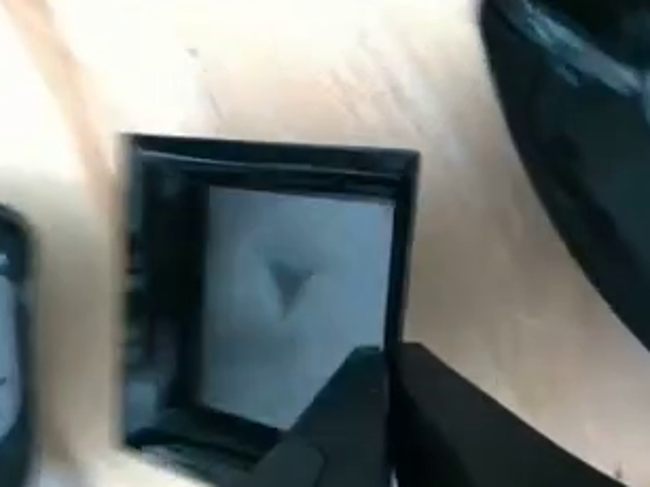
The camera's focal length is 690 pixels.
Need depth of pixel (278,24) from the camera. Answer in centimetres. 12.5 cm
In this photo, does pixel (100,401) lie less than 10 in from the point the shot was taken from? yes
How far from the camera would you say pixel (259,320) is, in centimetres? 12.7 cm
